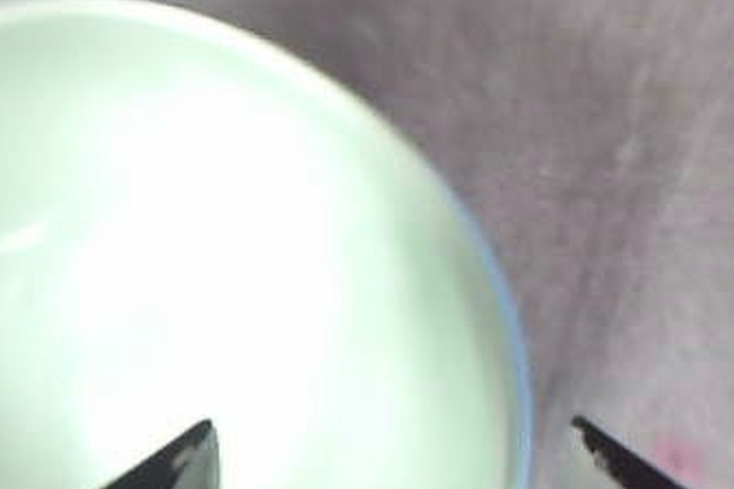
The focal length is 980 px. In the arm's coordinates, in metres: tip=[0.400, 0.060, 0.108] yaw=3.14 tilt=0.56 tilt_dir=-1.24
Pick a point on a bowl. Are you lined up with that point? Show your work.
Bowl: at (53, 229)
Where the gripper would land: (445, 436)
Offset right in the image ≈ -0.087 m
Offset up in the image ≈ 0.043 m
Image right, in the arm's axes = (cos(yaw), sin(yaw)) = (cos(3.14), sin(3.14)) = (-1.000, 0.002)
Image up, in the arm's axes = (-sin(yaw), cos(yaw)) = (-0.002, -1.000)
Move = offset right × image right + offset up × image up = -0.087 × (-1.000, 0.002) + 0.043 × (-0.002, -1.000) = (0.087, -0.043) m
Goal = tip + move = (0.400, 0.060) + (0.087, -0.043) = (0.487, 0.017) m
Distance to move = √(0.087² + (-0.043)²) = 0.097 m
Lined up (within 0.02 m)? 0.097 ≥ 0.02, so no
